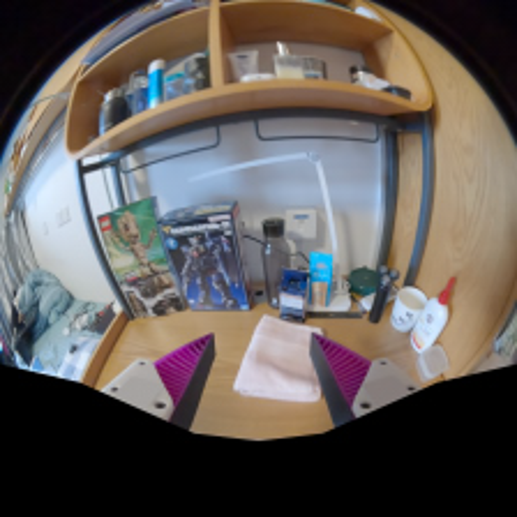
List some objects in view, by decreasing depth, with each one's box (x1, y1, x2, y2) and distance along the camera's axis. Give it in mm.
dark green round container: [349, 268, 379, 295], 582 mm
white desk lamp: [189, 152, 351, 312], 544 mm
robot model kit box: [97, 196, 185, 319], 514 mm
dark transparent water bottle: [261, 217, 291, 309], 496 mm
blue small box: [279, 268, 309, 323], 489 mm
robot model kit box: [159, 201, 252, 312], 469 mm
white mug: [390, 286, 427, 332], 389 mm
pink folded towel: [233, 316, 323, 402], 361 mm

